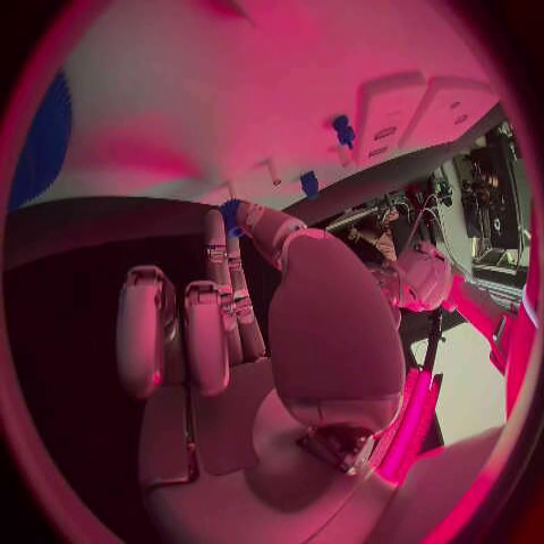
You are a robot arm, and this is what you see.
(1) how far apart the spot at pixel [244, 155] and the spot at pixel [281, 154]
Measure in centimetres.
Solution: Somewhere around 3.6 cm.
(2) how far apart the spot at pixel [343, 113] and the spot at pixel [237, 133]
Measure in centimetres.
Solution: Somewhere around 8.3 cm.
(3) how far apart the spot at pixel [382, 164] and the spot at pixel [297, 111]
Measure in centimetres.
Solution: Somewhere around 21.8 cm.
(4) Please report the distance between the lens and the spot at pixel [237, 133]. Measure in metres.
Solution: It's about 0.083 m away.
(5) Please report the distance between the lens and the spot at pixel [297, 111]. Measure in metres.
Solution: It's 0.079 m away.
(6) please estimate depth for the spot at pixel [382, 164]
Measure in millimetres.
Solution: 192 mm, roughly.
